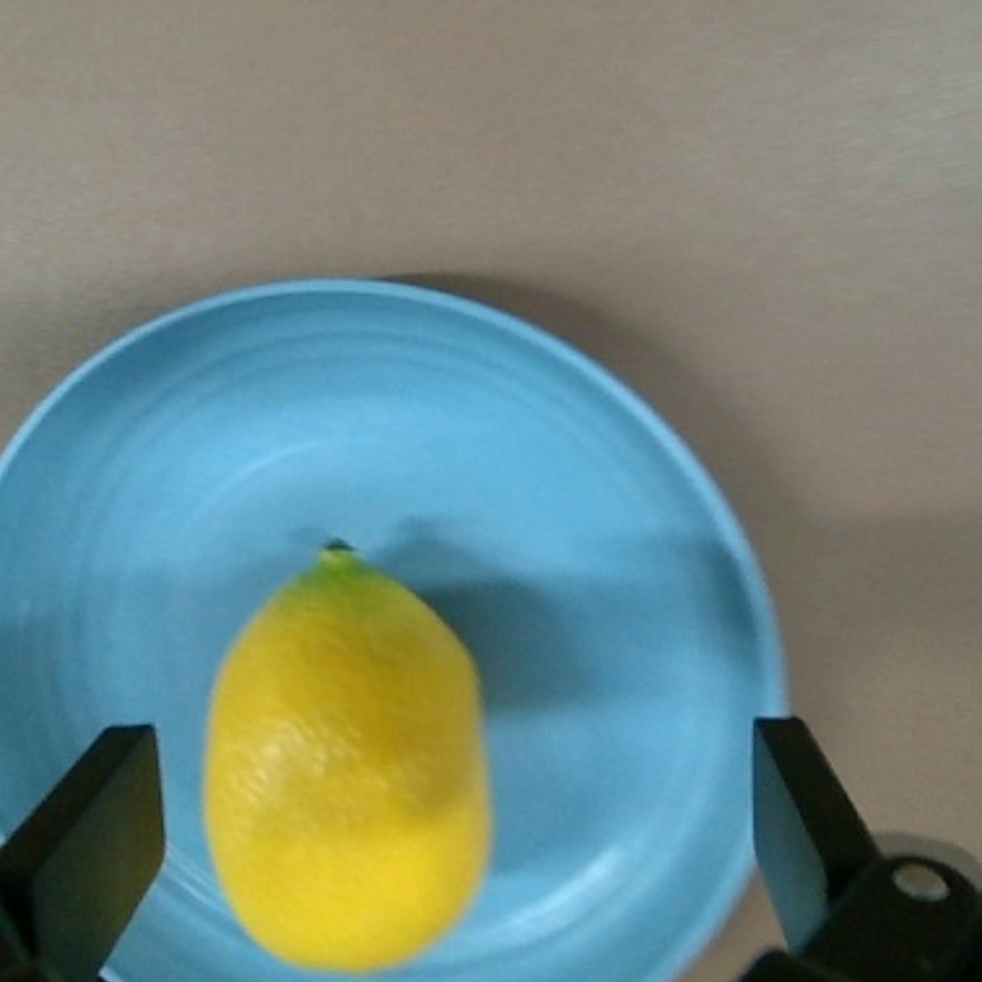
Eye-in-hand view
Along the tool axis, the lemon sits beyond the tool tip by 1.1in.
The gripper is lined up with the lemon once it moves 0.9in left and 0.8in down.
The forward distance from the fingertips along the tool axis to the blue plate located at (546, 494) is 3.1in.
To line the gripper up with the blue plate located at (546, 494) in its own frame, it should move 0.7in right and 0.8in up.
